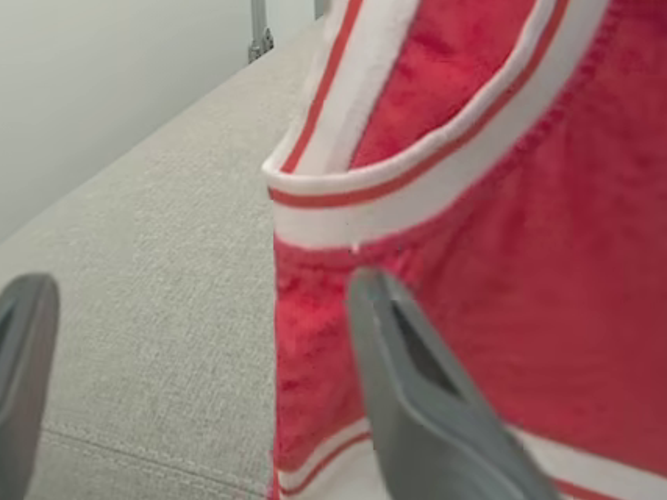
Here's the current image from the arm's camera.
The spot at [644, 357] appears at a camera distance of 20 centimeters.
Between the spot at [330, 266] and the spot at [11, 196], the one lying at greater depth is the spot at [11, 196].
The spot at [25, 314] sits 9 centimeters from the camera.
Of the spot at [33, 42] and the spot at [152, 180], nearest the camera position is the spot at [152, 180].
